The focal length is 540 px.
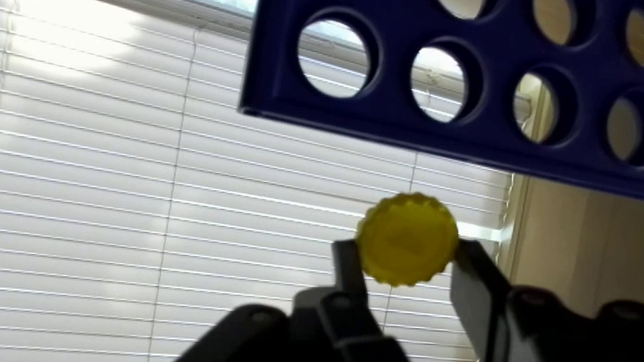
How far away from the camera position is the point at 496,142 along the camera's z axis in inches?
6.83

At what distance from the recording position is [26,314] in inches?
23.74

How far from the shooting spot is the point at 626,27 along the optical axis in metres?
0.187

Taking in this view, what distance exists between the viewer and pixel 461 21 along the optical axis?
0.558ft

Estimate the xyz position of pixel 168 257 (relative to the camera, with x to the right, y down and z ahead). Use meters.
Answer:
(-0.190, 0.094, 0.662)

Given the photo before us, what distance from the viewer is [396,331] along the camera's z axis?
0.781 m

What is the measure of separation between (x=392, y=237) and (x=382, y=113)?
0.037 metres

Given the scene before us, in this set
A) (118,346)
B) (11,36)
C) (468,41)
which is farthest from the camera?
(118,346)

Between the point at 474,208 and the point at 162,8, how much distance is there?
0.515 meters

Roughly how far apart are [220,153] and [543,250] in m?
0.520

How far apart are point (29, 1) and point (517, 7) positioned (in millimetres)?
591

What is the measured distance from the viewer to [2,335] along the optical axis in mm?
594

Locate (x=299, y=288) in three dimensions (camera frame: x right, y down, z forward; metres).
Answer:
(-0.031, 0.145, 0.726)

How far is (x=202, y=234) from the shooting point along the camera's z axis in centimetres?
67.7

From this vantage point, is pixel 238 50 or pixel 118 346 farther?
pixel 238 50

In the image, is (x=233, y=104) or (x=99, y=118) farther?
(x=233, y=104)

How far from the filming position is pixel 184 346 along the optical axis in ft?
2.199

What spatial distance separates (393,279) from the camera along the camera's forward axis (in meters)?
0.160

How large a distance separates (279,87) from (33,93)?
548mm

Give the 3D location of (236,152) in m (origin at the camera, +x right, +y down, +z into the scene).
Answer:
(-0.109, -0.036, 0.691)

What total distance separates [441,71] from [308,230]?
29.1 centimetres

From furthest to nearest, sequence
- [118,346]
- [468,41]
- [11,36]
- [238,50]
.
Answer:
1. [238,50]
2. [118,346]
3. [11,36]
4. [468,41]

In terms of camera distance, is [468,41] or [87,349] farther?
[87,349]
